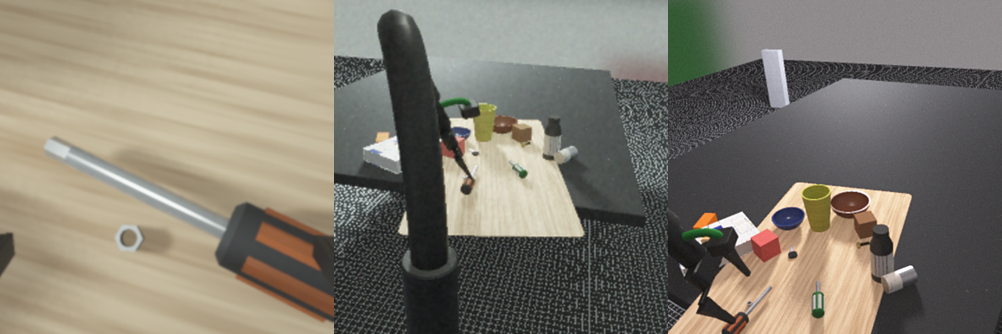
Need depth of point (x=143, y=101) from the camera. Use centimeters. Digits only. 17.4
I'd like the distance from the camera to the screwdriver at (x=245, y=243). Use centimeters. Digits only. 13.5
What depth does the camera see the nut at (x=121, y=241) at in centimeters? Digits only. 16.3
Find the depth of point (x=108, y=251). Use centimeters. Digits only. 16.6
